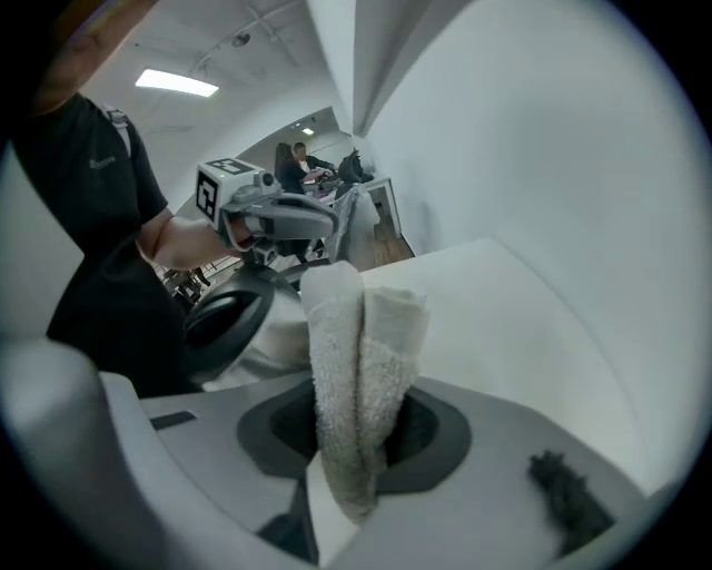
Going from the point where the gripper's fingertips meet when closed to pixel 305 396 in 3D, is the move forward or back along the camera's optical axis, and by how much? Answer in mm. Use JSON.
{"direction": "back", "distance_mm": 37}

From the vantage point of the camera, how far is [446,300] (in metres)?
0.300

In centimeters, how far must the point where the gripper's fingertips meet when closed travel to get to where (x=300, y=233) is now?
13.8

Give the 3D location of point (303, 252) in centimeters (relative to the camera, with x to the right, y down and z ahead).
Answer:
(-7.6, -4.4, 22.8)

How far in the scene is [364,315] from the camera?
8.2 cm

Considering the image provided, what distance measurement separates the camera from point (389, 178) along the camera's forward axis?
1567 millimetres

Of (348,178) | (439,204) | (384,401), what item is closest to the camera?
(384,401)

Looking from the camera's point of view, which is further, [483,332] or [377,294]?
[483,332]

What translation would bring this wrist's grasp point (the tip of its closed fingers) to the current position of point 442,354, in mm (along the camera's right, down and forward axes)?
(138, 56, 125)

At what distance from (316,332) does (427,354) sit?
0.739 ft

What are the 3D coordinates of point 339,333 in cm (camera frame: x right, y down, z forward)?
(-0.8, 2.3, 7.7)

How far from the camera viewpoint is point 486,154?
0.896 feet

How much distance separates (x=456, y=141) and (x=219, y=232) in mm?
601

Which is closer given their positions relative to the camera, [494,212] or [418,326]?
[418,326]

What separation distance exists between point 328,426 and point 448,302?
0.972 feet

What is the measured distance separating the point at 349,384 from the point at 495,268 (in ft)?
1.272

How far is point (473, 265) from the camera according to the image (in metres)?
0.334

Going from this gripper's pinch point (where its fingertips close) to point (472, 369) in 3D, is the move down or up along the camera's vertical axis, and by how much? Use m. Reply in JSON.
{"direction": "down", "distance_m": 0.069}

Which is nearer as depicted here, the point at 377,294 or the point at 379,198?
the point at 377,294

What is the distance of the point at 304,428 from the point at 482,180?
21.89 inches

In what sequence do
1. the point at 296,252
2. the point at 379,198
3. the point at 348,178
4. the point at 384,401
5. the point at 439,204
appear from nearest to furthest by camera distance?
the point at 384,401
the point at 296,252
the point at 439,204
the point at 348,178
the point at 379,198

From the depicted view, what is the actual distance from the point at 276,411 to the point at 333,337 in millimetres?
40

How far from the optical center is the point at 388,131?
0.936 meters

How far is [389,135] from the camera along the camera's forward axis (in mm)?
954

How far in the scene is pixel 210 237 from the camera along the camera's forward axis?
210 mm

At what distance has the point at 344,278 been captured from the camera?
0.087m

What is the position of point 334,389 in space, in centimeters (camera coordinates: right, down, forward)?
(-1.1, 5.0, 7.2)
